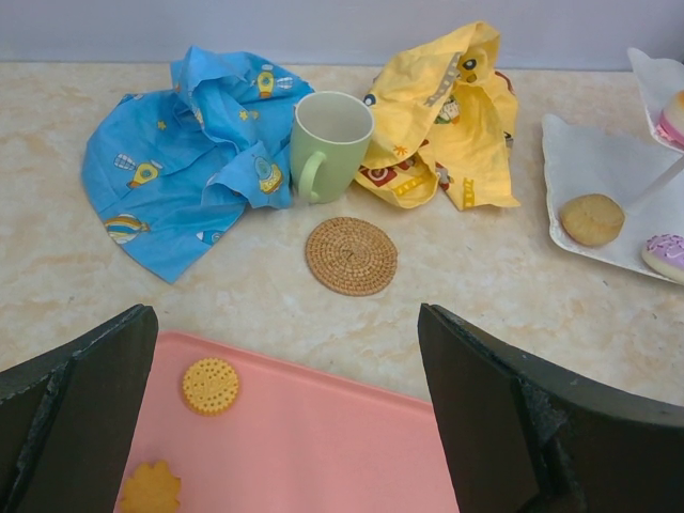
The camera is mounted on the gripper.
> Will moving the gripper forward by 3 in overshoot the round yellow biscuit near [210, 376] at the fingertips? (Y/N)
N
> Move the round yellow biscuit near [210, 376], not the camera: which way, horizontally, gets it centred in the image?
right
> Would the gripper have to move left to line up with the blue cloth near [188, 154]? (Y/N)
Y
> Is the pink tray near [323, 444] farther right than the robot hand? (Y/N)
Y
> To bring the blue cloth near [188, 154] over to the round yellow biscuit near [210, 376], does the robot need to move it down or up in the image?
down
